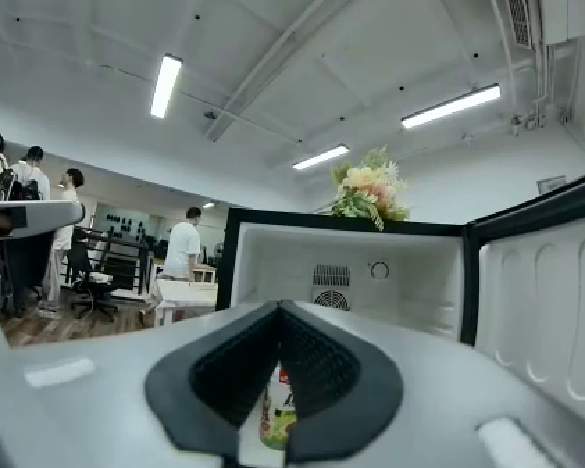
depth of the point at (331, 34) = 1.63 meters
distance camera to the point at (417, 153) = 3.40 meters
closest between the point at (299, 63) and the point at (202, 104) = the point at (299, 63)
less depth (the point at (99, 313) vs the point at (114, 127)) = the point at (99, 313)
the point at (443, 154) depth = 3.03 meters
